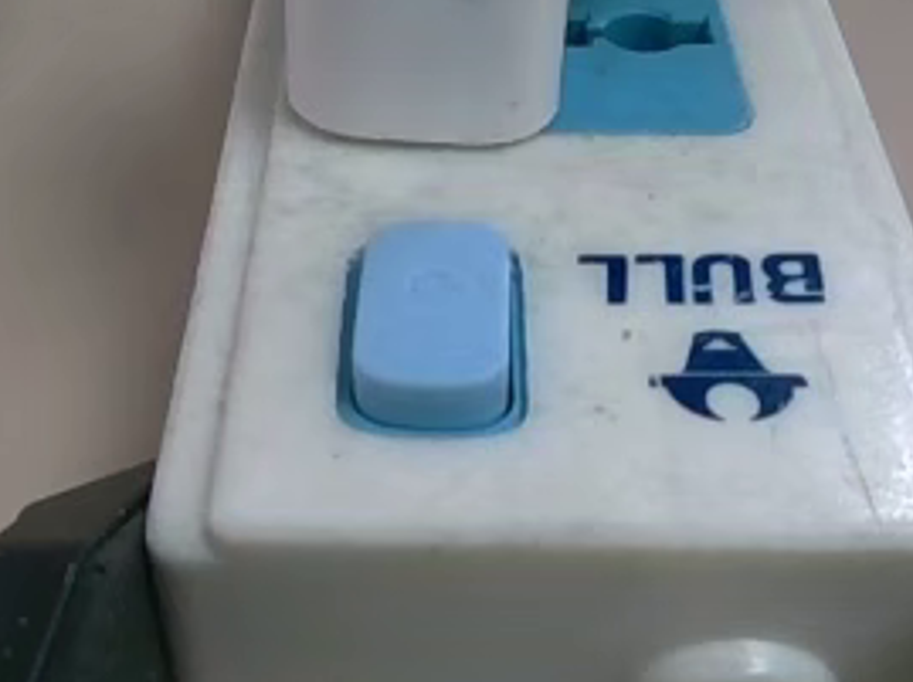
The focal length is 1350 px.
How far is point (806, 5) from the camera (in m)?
0.130
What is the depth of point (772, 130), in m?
0.115
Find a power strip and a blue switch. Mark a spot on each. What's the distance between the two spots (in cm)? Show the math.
Power strip: at (568, 452), depth ≈ 8.9 cm
Blue switch: at (432, 330), depth ≈ 9.2 cm
Difference in the image plane ≈ 1.2 cm
Depth difference = 9.2 - 8.9 = 0.3 cm
Total distance = sqrt(difference in the image plane^2 + depth difference^2) = sqrt(1.2^2 + 0.3^2) = 1.2 cm
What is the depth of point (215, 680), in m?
0.095
